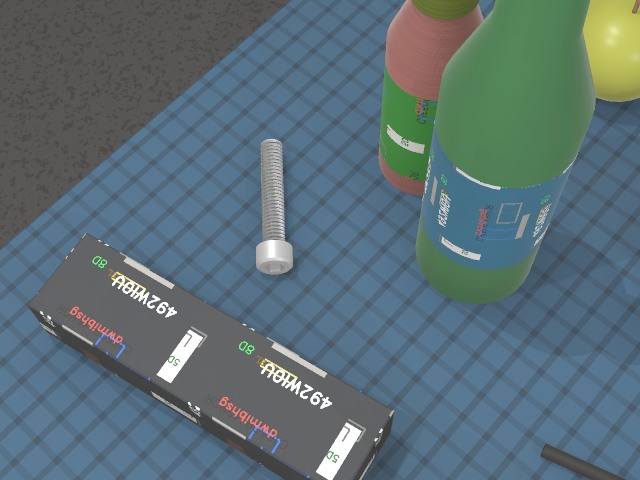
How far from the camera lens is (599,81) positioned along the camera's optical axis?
50.7 cm

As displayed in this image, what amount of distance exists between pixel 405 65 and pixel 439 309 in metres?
0.128

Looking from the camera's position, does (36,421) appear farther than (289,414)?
Yes

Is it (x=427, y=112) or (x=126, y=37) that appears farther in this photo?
(x=126, y=37)

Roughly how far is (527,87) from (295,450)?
0.601ft

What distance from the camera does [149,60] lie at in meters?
1.354

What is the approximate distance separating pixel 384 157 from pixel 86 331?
0.176 meters

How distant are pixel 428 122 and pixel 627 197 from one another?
13.0 cm

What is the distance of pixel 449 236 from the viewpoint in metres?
0.434

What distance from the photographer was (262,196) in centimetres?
50.2

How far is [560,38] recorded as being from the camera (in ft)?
1.059

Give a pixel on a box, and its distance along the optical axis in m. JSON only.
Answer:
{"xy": [211, 367], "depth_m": 0.433}

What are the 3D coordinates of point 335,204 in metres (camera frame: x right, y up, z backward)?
(0.008, 0.019, -0.511)

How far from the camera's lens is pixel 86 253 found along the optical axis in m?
0.460

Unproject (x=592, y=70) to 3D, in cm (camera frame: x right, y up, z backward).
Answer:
(14.3, 8.9, -50.5)

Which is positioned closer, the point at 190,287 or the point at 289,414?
the point at 289,414

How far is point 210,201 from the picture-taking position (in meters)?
0.513

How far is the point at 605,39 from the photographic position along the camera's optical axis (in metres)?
0.496
